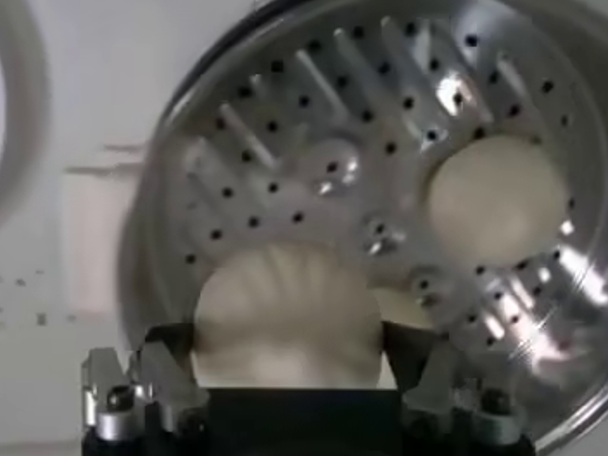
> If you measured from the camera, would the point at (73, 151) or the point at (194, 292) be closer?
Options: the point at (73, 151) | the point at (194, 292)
the point at (194, 292)
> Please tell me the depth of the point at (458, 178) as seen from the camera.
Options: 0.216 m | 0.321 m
0.321 m
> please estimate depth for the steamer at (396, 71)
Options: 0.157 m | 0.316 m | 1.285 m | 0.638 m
0.316 m
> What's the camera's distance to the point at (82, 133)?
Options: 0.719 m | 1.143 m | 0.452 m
0.452 m
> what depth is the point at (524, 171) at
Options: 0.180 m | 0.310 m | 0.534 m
0.310 m
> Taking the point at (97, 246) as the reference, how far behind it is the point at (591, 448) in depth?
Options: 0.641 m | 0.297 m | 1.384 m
0.297 m
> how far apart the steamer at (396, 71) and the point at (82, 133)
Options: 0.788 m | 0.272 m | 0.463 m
0.272 m
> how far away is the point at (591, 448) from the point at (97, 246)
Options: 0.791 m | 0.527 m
0.527 m
